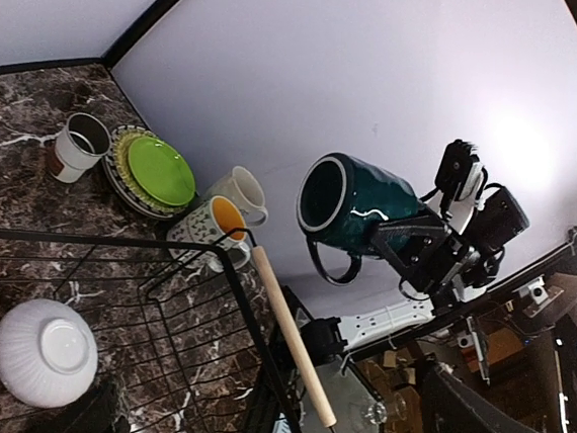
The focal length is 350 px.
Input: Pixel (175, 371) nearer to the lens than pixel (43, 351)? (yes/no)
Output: no
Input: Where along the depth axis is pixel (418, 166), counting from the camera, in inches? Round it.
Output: Looks like 28 inches.
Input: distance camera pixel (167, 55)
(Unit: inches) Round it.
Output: About 27 inches.
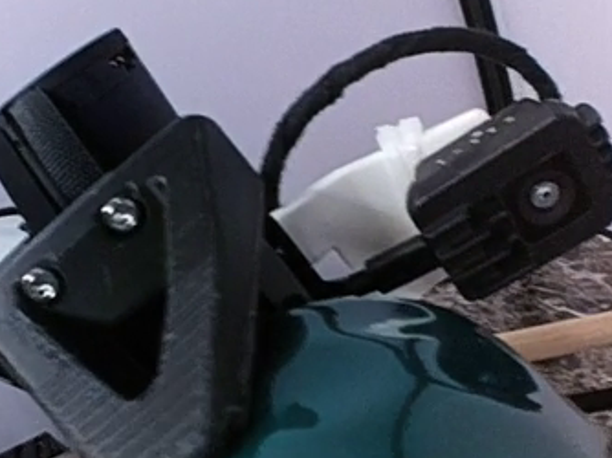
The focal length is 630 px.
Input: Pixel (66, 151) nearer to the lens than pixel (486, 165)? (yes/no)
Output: no
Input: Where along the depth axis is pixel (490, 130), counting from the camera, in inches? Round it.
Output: Looks like 6 inches.
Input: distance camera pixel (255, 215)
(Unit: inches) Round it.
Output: About 4 inches.
